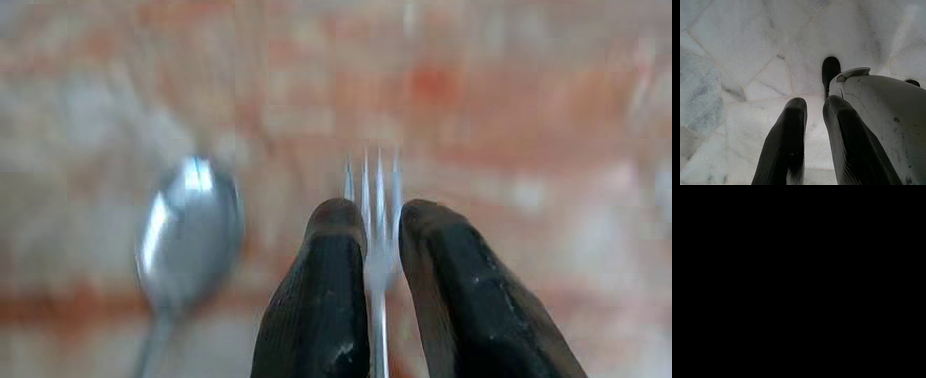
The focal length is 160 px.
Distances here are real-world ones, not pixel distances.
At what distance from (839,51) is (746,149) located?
1.908 feet

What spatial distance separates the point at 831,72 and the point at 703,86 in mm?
544

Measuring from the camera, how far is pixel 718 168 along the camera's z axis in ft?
2.405

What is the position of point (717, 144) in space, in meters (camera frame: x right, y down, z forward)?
(-0.402, 0.242, 0.713)

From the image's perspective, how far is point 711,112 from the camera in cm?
69.0

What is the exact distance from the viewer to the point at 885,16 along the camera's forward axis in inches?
23.21

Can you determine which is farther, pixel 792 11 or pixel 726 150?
pixel 726 150

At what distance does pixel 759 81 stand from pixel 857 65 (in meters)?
0.398

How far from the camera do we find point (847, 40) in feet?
1.990

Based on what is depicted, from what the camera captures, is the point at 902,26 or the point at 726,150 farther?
the point at 726,150

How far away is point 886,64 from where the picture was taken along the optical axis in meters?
0.613

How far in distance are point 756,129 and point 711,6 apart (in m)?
0.528

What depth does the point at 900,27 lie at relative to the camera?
0.593 meters

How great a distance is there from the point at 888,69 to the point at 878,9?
227mm

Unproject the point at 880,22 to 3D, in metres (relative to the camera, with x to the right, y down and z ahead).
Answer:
(0.284, -0.260, 0.593)

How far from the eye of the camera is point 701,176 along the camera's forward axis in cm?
74.8

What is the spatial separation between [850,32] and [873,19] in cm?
9.6

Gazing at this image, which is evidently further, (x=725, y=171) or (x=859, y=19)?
(x=725, y=171)

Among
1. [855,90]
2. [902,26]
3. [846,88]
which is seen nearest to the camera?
[855,90]

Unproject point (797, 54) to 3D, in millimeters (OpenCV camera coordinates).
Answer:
(-29, -143, 622)

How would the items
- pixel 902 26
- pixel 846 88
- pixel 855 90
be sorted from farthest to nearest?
pixel 902 26 → pixel 846 88 → pixel 855 90

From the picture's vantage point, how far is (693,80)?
0.673m

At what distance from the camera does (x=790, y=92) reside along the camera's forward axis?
2.122 ft
